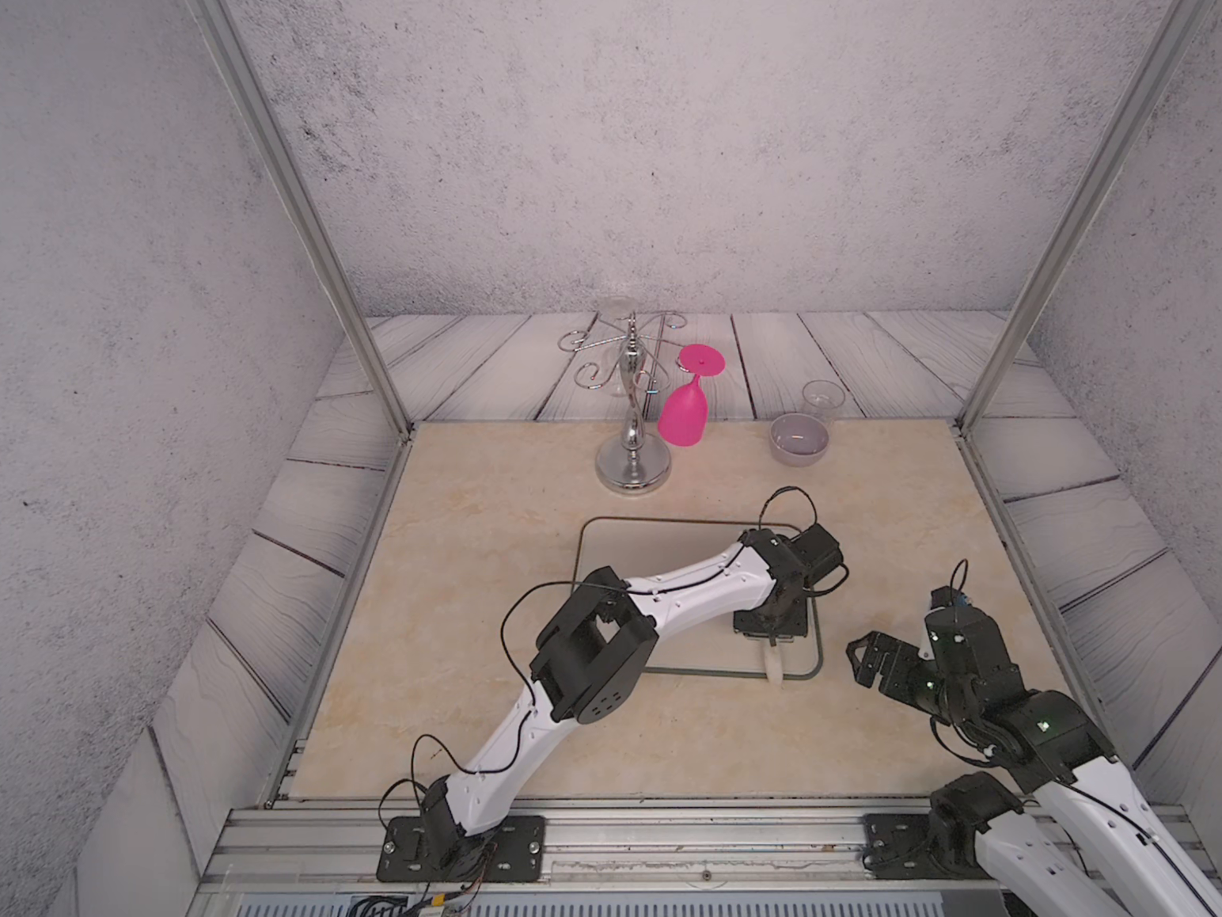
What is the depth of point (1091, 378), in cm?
92.9
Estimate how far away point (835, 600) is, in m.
0.965
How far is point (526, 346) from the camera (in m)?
1.128
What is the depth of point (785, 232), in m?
0.964
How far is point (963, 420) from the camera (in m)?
1.252
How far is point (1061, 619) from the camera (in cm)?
99.7
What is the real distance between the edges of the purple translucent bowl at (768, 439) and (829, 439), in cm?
11.4
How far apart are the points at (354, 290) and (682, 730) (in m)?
0.900
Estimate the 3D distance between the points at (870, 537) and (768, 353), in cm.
38.9
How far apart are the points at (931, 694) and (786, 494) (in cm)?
28.2
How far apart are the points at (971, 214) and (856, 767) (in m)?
0.848
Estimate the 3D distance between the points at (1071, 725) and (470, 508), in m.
0.925
